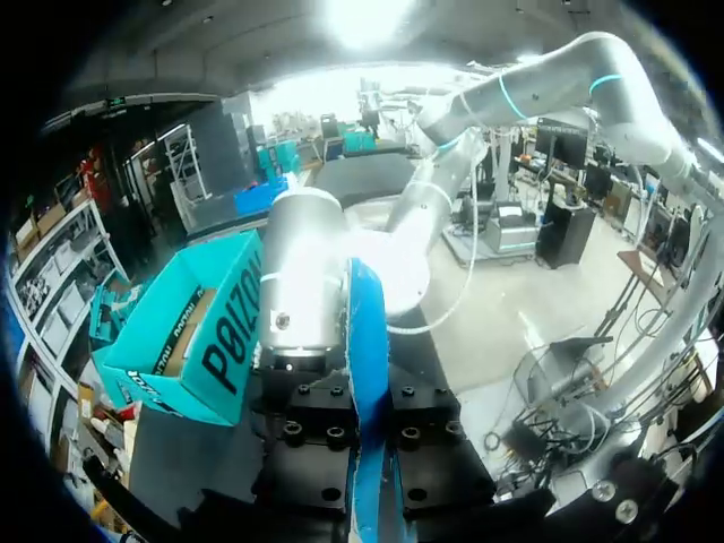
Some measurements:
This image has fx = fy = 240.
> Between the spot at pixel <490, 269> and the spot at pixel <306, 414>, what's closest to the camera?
spot at pixel <306, 414>
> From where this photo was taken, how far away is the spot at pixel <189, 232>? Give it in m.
1.087
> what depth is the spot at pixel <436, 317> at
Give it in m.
1.398
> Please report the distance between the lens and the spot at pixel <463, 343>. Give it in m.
1.228
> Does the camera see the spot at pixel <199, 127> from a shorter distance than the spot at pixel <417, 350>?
No.
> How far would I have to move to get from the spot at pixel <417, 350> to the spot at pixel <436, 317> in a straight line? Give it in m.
1.032
